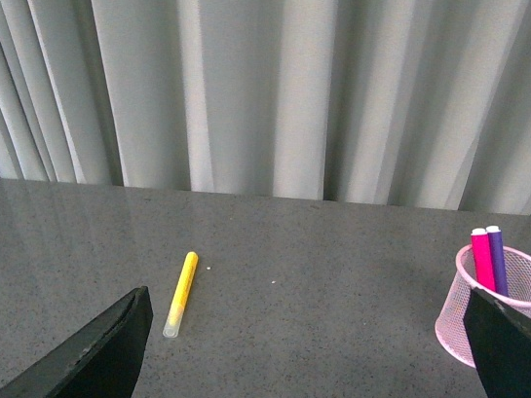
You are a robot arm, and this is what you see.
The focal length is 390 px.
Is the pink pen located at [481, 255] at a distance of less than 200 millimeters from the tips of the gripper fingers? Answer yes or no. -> No.
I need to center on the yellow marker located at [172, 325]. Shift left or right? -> Left.
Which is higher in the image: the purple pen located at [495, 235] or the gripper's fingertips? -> The purple pen located at [495, 235].
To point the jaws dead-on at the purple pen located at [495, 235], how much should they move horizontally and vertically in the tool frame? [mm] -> Right: 199 millimeters, down: 119 millimeters.
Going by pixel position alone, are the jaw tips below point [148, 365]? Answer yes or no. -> No.
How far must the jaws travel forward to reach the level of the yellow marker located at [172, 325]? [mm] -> 222 millimeters.
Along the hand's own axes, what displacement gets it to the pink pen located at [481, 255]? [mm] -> Right: 193 millimeters, down: 141 millimeters, forward: 223 millimeters.
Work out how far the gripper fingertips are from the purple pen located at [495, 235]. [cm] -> 32.1 centimeters.
